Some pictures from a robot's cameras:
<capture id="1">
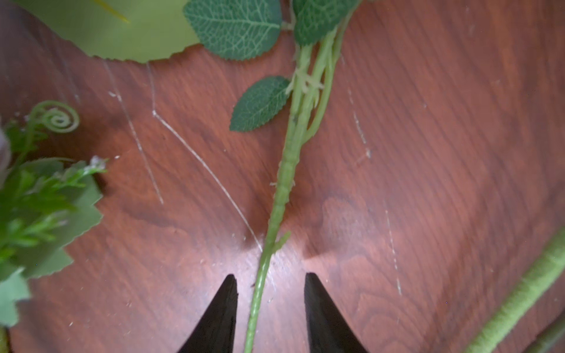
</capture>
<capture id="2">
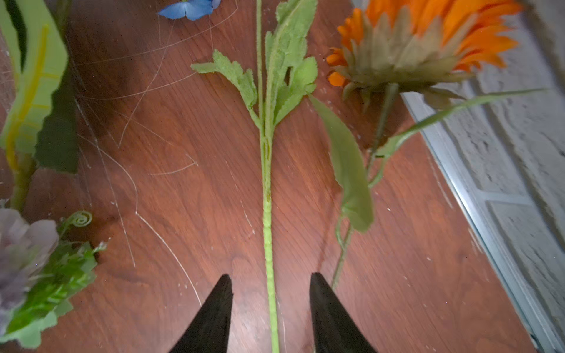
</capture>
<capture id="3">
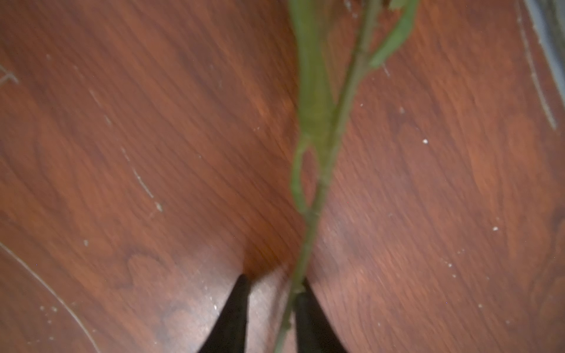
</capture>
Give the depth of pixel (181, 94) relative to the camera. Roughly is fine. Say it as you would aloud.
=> Eighty-four millimetres
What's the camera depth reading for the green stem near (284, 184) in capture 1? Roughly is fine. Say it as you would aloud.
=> Ninety-seven millimetres
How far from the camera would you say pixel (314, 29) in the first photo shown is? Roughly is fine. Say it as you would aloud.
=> Seventy-four millimetres
